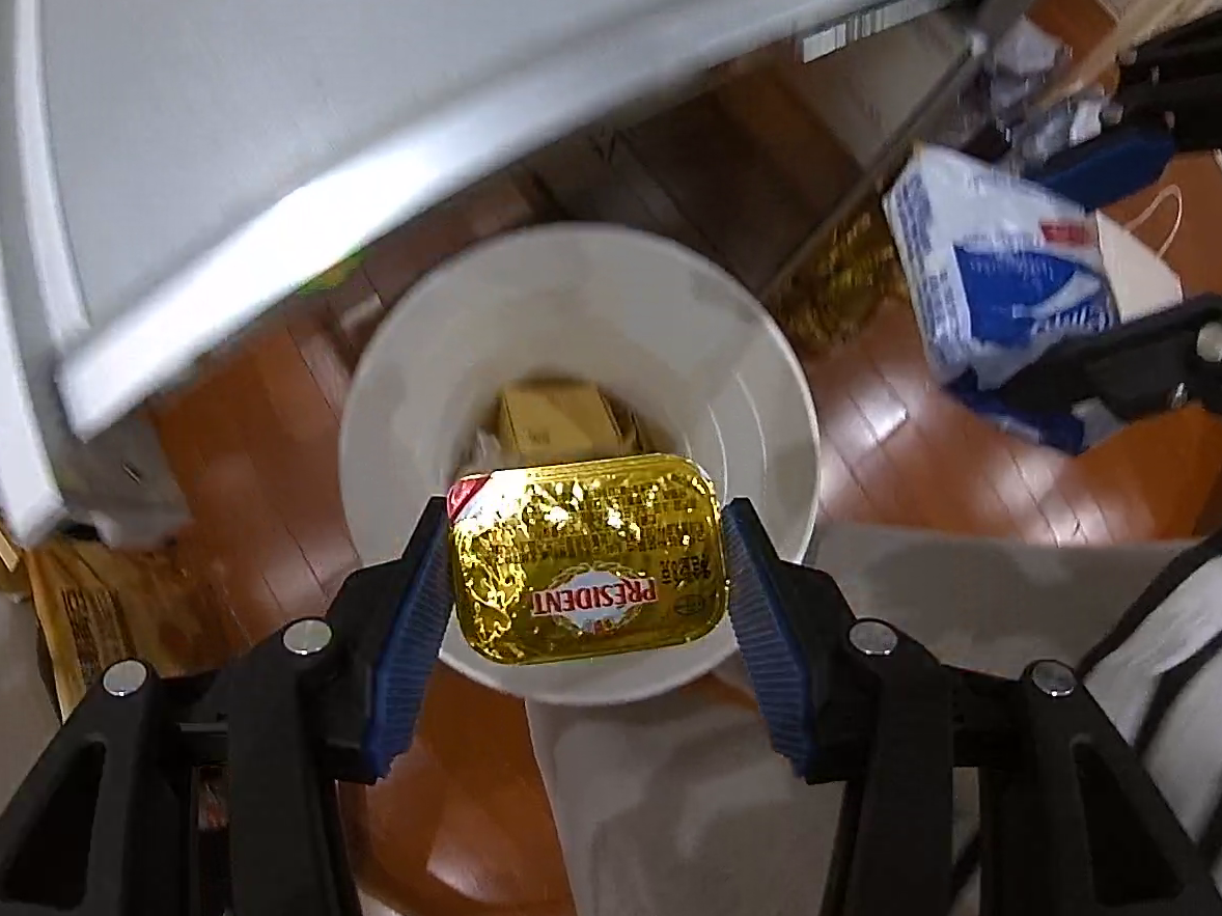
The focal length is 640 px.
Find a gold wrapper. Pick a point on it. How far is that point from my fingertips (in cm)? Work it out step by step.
Where the fingertips would meet: pixel (585, 534), depth ≈ 13.1 cm
Gold wrapper: pixel (583, 557), depth ≈ 10.2 cm
Ahead = object depth − fingertip depth = 10.2 − 13.1 = -2.9 cm
Right of the fingertips ≈ 0.0 cm
Down from the fingertips ≈ -0.4 cm
Total distance = √(ahead² + right² + down²) = √((-2.9)² + 0.0² + (-0.4)²) = 2.9 cm
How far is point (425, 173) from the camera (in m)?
0.131
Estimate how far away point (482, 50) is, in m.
0.149
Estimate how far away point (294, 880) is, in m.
0.037
